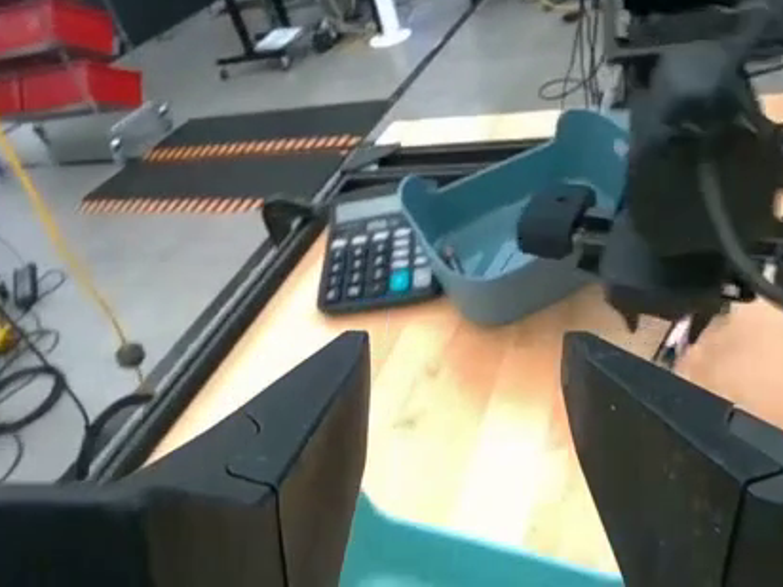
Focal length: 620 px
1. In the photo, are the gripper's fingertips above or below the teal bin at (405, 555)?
The gripper's fingertips appear above the teal bin at (405, 555) in the photo.
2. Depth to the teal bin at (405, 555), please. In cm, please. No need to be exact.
The depth of the teal bin at (405, 555) is 33 cm.
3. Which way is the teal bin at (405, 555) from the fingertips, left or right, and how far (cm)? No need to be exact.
In the left-right direction, the teal bin at (405, 555) is displaced from the claw by 2 cm to the left.
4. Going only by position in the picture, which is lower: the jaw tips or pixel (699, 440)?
In the picture, pixel (699, 440) appears lower than the jaw tips.
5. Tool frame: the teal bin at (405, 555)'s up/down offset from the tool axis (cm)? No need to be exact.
In the end effector frame, the vertical misalignment between the approach axis and the teal bin at (405, 555) is 21 cm down.
